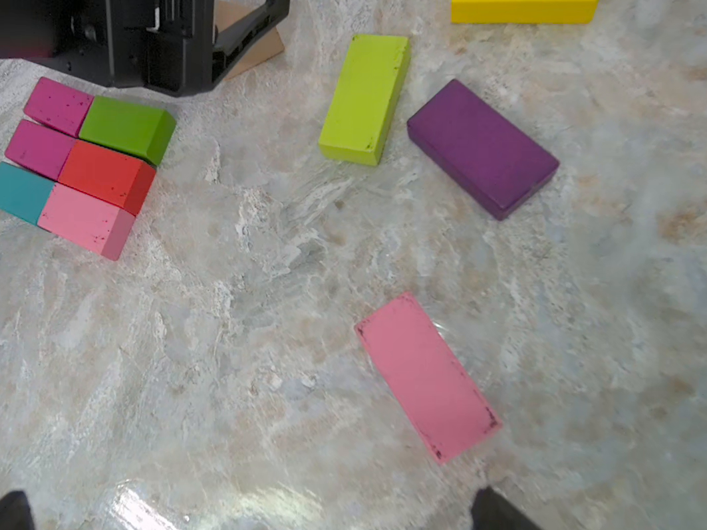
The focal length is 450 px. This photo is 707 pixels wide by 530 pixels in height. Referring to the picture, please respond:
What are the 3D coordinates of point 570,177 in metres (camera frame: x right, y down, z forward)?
(0.090, -0.036, 0.218)

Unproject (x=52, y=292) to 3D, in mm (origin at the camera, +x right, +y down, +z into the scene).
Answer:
(-191, 16, 252)

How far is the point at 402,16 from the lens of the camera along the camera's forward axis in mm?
253

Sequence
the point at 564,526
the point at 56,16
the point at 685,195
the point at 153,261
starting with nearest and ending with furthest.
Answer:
the point at 56,16 < the point at 564,526 < the point at 685,195 < the point at 153,261

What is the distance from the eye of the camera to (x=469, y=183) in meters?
0.213

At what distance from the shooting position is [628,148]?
21.7cm

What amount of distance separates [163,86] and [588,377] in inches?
7.77

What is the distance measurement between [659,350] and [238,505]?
0.600ft

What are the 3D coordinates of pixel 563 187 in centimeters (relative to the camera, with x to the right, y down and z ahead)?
(8.7, -3.2, 21.8)

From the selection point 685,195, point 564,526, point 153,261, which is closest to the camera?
point 564,526

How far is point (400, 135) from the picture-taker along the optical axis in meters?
0.237

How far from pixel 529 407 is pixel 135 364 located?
0.629ft

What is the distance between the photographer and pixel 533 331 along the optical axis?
205 millimetres

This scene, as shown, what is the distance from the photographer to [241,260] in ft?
0.772

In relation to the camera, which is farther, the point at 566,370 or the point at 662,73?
the point at 662,73

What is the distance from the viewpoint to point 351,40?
0.256m

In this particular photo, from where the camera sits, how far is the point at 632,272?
0.674 ft

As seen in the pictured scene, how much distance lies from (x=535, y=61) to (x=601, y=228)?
8.1cm

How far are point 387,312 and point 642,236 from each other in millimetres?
104

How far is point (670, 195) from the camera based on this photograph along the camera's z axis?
21.0cm

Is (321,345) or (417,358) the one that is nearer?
(417,358)

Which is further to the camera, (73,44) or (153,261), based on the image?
(153,261)

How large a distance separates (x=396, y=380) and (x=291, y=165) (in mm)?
120
